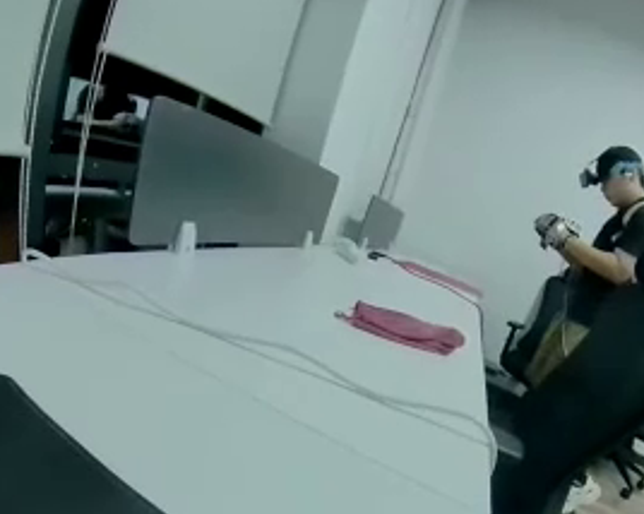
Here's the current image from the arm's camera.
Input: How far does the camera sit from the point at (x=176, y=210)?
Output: Depth: 64.8 cm.
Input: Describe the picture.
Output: A tilted view of an office shows a white desk with a reddish cloth item and cables on it, a grey divider, dark chairs, and a person wearing a head-mounted device and gloves.
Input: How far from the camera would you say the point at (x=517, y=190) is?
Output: Approximately 233.3 cm.
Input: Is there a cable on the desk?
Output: Yes, a pale cable runs across the desk.
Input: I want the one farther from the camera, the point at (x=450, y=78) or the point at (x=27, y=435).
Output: I think the point at (x=450, y=78).
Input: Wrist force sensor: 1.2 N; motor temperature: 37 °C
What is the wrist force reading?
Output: The wrist force reading is 1.2 N.
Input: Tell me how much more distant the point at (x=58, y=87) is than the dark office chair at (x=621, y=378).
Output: 8.3 cm farther.
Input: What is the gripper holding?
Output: No gripper is visible in the photo, and nothing is seen being held by one.
